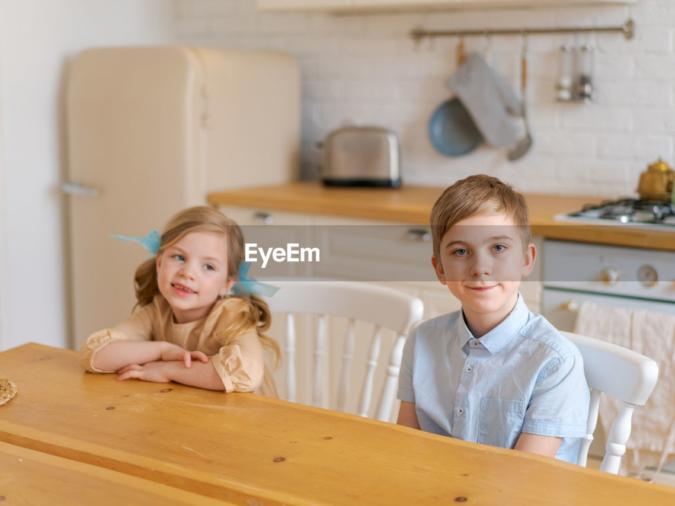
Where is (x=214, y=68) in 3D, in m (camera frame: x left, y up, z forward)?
(0.42, 0.63, 2.68)

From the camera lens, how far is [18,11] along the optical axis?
2.68 metres

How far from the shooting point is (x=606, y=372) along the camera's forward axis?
1.19m

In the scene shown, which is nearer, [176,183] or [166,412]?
[166,412]

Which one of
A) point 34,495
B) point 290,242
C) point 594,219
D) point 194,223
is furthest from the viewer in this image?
point 290,242

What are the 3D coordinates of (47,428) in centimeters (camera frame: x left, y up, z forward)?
(41, -25, 109)

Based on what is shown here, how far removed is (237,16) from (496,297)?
2375mm

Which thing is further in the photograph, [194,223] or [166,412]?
[194,223]

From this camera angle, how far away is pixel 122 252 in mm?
2802

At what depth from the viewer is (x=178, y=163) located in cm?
263

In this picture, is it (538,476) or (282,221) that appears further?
(282,221)

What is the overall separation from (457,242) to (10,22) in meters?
2.07

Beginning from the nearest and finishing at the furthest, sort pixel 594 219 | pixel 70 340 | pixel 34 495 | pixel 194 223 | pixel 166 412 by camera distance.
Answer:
pixel 34 495 < pixel 166 412 < pixel 194 223 < pixel 594 219 < pixel 70 340

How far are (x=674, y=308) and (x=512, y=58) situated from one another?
1.11 m

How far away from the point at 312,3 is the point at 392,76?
1.48 feet

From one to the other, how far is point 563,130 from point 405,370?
159 centimetres

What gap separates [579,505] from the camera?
0.87m

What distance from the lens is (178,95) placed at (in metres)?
2.59

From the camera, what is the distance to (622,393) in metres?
1.16

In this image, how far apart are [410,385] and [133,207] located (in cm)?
168

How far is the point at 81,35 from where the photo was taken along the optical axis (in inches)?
115

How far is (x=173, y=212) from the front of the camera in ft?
8.78

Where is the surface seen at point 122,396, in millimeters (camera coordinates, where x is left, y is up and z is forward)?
(338, -227, 1232)
